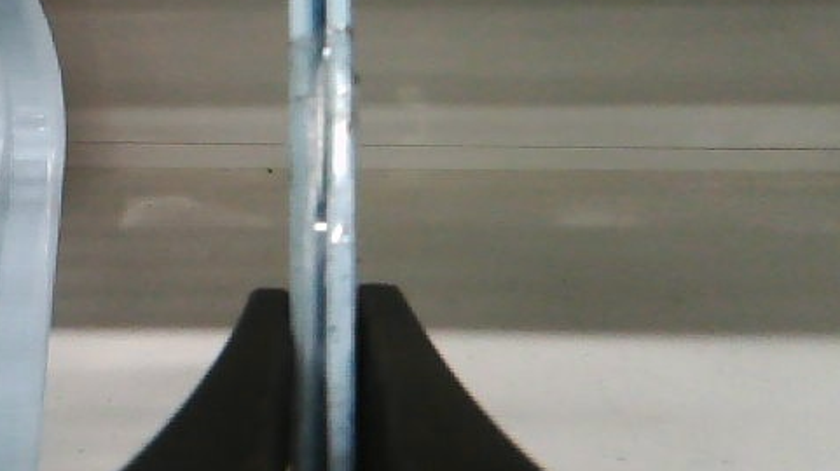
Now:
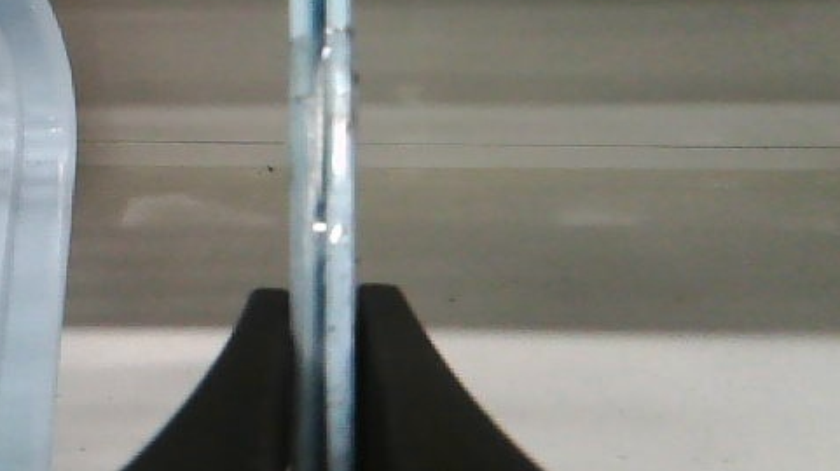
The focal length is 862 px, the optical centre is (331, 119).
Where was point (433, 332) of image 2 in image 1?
[433, 332]
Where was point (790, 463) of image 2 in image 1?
[789, 465]
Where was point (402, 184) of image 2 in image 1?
[401, 185]
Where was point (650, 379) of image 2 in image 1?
[649, 381]
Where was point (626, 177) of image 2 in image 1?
[625, 178]
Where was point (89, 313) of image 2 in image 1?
[87, 314]
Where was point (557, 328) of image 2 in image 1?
[556, 330]
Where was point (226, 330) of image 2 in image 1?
[224, 331]
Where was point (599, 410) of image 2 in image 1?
[598, 412]
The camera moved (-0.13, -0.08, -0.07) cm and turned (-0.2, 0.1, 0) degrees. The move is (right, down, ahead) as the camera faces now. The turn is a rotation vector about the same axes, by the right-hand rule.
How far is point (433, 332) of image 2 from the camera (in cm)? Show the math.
In image 1: (433, 332)
Lens distortion: small
Corrected for the turn = (433, 332) rotated by (0.2, -0.1, 0) degrees = (431, 329)
Disparity in y = 329 − 332 = -3 px, too small to triangulate
Depth by eye ≈ 47.4 cm
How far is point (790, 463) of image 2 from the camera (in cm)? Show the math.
In image 1: (789, 465)
Lens distortion: small
Corrected for the turn = (789, 465) rotated by (0.2, -0.1, 0) degrees = (786, 461)
Disparity in x = 786 − 790 = -4 px, too small to triangulate
Depth by eye ≈ 38.5 cm
